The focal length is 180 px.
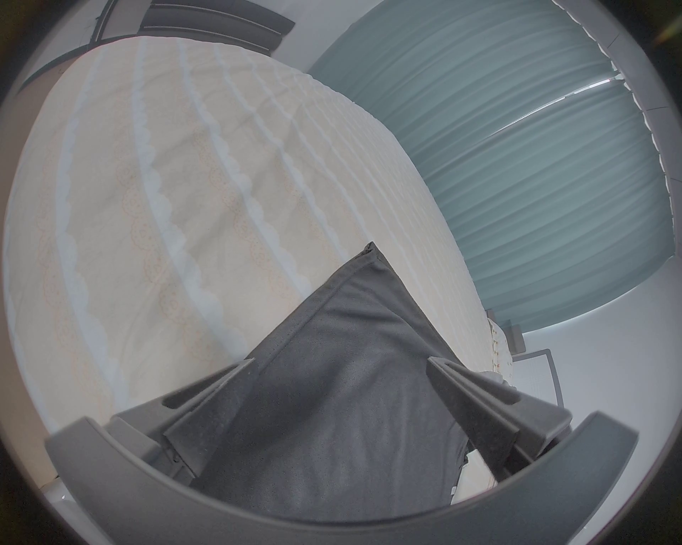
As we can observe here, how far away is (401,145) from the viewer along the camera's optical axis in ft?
4.140

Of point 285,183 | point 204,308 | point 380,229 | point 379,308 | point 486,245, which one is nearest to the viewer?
point 204,308

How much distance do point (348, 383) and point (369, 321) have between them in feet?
0.233

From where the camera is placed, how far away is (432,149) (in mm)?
1154

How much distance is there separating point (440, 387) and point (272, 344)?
11.1cm

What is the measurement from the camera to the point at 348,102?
1.872 ft

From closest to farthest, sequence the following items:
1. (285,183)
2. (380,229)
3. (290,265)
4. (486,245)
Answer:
(290,265)
(285,183)
(380,229)
(486,245)

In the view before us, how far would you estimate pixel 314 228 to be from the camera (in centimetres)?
19.9

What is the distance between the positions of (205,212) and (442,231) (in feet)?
2.905

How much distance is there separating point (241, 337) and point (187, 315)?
0.127ft

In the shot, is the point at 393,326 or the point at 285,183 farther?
the point at 393,326

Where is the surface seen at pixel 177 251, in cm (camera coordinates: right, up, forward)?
(-11.1, 1.4, 10.0)

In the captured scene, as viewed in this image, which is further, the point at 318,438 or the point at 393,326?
the point at 393,326

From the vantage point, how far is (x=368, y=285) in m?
0.223

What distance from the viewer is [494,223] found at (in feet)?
3.659

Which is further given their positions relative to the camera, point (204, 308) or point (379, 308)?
point (379, 308)

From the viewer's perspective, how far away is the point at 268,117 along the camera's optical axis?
0.203 meters

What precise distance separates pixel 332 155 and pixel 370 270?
213 millimetres

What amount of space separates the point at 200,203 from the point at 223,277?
64 millimetres

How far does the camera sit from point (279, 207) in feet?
0.570

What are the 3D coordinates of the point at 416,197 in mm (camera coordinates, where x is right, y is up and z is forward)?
(291, 284, 639)

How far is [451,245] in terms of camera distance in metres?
0.859

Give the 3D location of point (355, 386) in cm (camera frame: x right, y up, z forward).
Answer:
(1.5, -11.0, 16.0)
